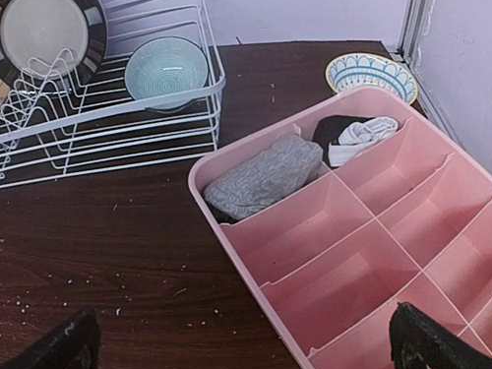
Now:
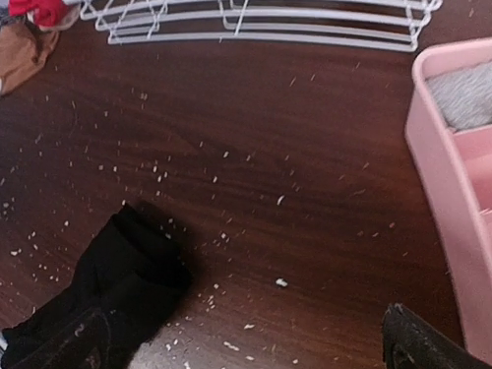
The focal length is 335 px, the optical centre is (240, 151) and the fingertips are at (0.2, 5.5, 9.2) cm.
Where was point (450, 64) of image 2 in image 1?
[229, 162]
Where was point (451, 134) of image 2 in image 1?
[226, 227]
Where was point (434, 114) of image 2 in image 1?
[206, 215]
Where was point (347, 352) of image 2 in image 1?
out of view
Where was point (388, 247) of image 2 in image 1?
[218, 330]
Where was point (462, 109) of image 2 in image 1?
[241, 200]
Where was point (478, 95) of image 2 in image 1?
[254, 184]
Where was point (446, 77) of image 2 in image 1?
[226, 175]
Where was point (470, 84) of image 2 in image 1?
[245, 176]
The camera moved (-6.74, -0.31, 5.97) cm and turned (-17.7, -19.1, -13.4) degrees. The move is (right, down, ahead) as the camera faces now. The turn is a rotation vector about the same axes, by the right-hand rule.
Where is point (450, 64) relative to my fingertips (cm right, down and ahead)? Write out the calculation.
Same point in image 1: (229, 162)
Lens distortion: too large to triangulate
Depth by eye ≈ 21.9 cm
Right of the camera ≈ 16.3 cm
Down from the camera ≈ -6.7 cm
From the fingertips = (right, down, depth) - fingertips = (16.3, -6.7, 21.9) - (0.2, 5.5, 9.2) = (16.1, -12.2, 12.7) cm
Between the fingers? no
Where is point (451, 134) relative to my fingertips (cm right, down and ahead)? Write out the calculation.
Same point in image 1: (226, 227)
Lens distortion: too large to triangulate
Depth by eye ≈ 19.7 cm
Right of the camera ≈ 14.3 cm
Down from the camera ≈ -1.2 cm
From the fingertips = (right, down, depth) - fingertips = (14.3, -1.2, 19.7) - (0.2, 5.5, 9.2) = (14.1, -6.7, 10.5) cm
Between the fingers? no
